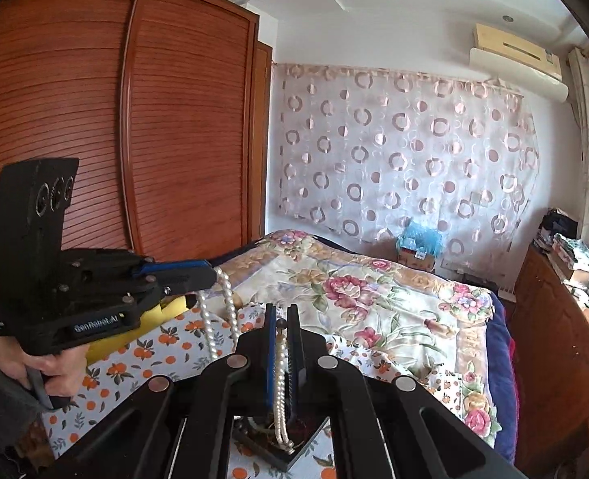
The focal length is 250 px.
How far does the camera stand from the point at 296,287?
1.17 meters

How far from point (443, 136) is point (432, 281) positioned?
111.5cm

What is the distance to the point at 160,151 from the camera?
85.8 centimetres

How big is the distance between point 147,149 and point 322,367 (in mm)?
1008

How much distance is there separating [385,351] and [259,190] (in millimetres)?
1887

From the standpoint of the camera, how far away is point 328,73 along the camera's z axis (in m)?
1.79

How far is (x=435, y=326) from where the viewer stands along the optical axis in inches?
36.09

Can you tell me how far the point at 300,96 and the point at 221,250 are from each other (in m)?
1.54

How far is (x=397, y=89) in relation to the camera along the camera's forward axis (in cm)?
157.3

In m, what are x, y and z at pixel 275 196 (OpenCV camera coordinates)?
(-0.189, -0.419, 2.432)

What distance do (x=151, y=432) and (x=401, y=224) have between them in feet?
6.95

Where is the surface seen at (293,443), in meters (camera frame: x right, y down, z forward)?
(0.003, 0.290, 0.269)

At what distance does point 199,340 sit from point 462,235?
1958 millimetres

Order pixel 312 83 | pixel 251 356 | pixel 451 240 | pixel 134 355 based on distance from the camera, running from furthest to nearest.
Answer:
pixel 312 83, pixel 451 240, pixel 134 355, pixel 251 356

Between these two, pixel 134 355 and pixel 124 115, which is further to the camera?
pixel 124 115

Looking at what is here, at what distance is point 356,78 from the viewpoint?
1.69 meters

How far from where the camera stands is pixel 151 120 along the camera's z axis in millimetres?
776

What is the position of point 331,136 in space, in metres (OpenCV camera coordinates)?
(0.320, -0.866, 1.975)

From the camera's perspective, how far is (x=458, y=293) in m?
1.11

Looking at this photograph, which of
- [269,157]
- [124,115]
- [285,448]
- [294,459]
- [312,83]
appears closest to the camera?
[294,459]

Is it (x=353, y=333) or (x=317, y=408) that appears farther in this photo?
(x=353, y=333)

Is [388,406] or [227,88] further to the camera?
[227,88]

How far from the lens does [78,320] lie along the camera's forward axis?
0.09 m
